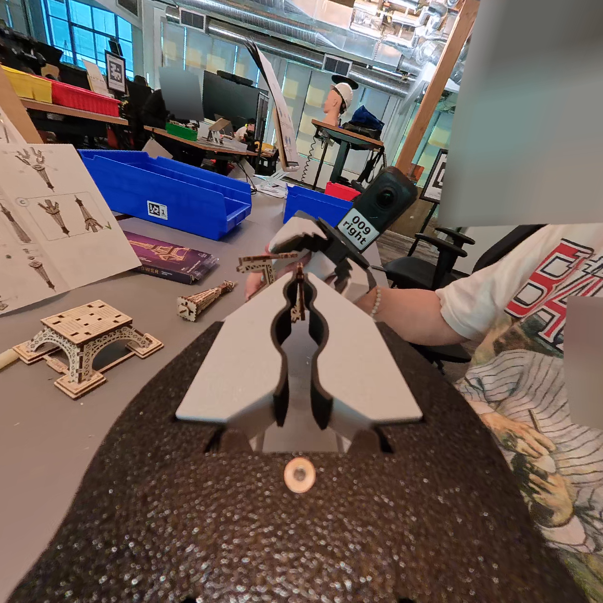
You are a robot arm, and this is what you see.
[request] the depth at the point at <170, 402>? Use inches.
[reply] In camera coordinates, the point at <170, 402> has a depth of 2.7 in.
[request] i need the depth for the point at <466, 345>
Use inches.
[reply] The image puts the point at <466, 345> at a depth of 23.5 in.
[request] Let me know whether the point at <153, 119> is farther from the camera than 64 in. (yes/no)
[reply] yes
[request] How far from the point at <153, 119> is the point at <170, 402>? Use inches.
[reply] The distance from the point at <170, 402> to the point at <153, 119> is 153.1 in.
